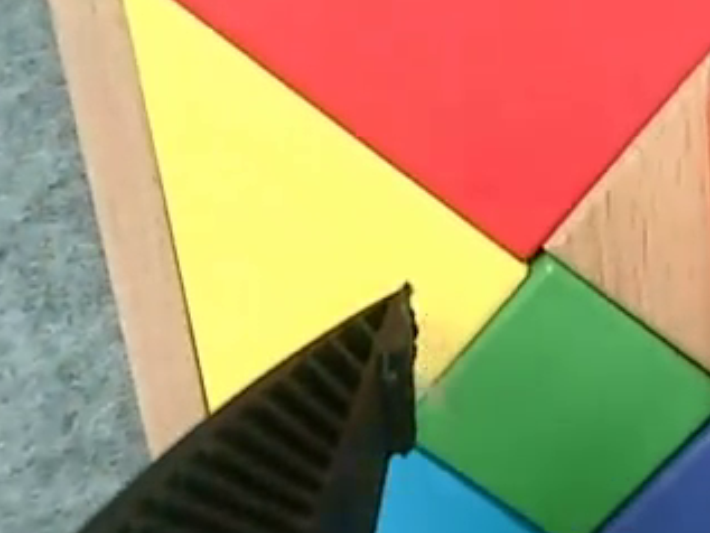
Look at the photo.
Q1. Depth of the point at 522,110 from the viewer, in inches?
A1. 5.2 inches

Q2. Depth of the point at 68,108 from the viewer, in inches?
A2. 5.8 inches

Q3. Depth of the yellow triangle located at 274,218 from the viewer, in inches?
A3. 5.6 inches

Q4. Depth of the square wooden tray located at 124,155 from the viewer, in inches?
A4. 5.5 inches

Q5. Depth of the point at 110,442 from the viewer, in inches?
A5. 6.6 inches

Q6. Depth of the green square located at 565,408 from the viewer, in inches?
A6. 5.9 inches

